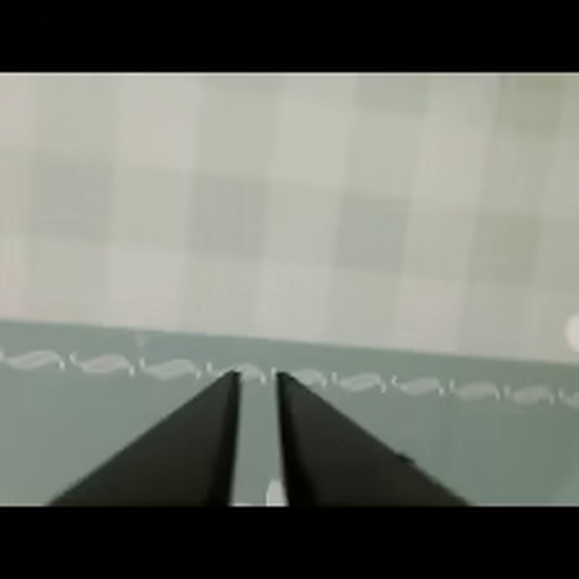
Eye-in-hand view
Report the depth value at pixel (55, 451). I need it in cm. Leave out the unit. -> 32.2
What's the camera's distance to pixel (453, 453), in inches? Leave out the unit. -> 14.2
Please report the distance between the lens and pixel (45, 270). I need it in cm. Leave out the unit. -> 30.8
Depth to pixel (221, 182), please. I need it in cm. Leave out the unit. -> 31.5
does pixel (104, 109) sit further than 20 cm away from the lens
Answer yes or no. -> yes
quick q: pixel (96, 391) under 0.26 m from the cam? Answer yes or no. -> no
